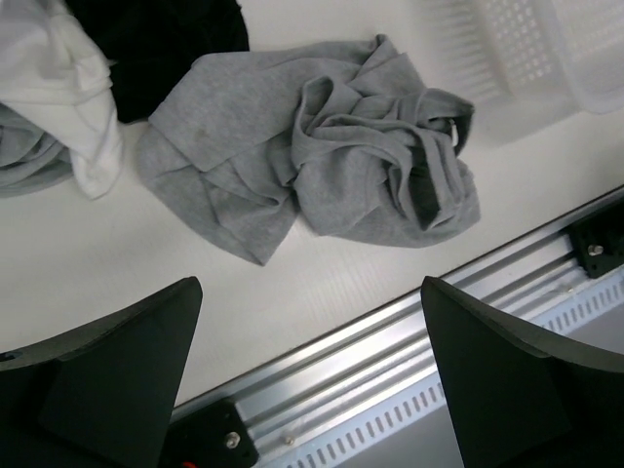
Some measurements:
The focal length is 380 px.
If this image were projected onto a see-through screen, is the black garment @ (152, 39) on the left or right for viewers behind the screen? Right
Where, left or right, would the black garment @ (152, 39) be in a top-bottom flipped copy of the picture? Left
